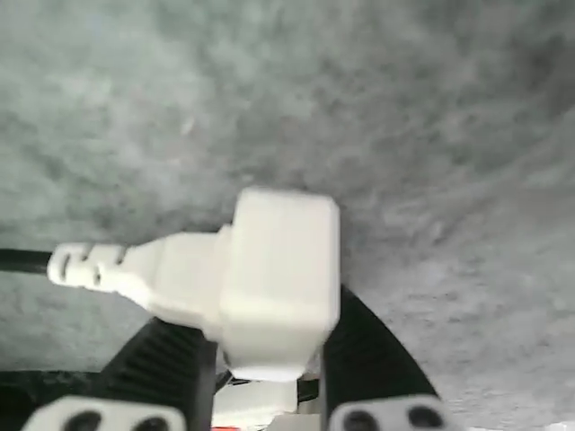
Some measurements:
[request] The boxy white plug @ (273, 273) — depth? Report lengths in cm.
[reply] 8.3 centimeters
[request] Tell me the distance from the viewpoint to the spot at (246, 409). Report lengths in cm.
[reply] 19.8 centimeters
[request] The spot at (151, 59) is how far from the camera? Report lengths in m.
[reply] 0.069 meters
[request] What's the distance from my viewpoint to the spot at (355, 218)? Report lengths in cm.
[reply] 10.5 centimeters
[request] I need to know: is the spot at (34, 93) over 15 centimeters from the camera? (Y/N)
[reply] N
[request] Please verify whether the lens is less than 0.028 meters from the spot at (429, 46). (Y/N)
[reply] N
